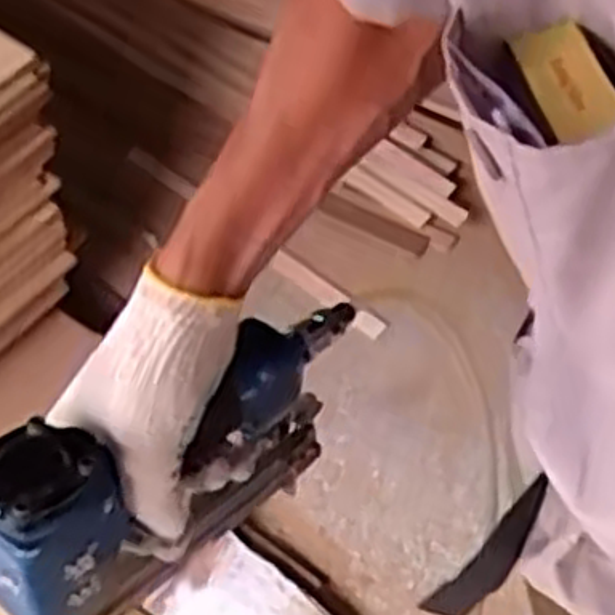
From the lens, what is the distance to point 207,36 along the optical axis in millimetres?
2251

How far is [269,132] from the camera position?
0.519 metres

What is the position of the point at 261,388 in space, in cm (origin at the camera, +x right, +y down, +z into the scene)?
(-2.4, 4.5, 59.0)

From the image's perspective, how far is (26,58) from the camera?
5.087 ft

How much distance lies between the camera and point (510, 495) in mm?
1610

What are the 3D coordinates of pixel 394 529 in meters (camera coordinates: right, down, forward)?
(0.133, 0.337, 1.610)

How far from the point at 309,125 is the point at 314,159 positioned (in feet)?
0.056

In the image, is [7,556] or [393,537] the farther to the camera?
[393,537]

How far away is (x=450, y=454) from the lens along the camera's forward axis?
65.97 inches

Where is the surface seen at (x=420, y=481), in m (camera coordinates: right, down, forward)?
(0.177, 0.271, 1.657)

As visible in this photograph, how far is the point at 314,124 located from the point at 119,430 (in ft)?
0.568

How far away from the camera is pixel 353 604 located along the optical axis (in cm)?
152.1

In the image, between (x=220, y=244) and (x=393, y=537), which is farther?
(x=393, y=537)

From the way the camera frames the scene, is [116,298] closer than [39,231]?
No

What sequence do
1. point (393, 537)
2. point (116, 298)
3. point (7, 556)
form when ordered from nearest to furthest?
point (7, 556)
point (393, 537)
point (116, 298)

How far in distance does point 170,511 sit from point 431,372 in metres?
1.246

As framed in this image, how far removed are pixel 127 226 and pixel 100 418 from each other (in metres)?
1.531

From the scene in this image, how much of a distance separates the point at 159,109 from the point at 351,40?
1674 mm

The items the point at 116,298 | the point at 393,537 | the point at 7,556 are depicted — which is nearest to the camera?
the point at 7,556

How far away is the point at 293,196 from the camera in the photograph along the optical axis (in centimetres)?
53.6

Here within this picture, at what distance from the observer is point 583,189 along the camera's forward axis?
11.87 inches

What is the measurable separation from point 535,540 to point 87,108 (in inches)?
64.01

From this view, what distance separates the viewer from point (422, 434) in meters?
1.700
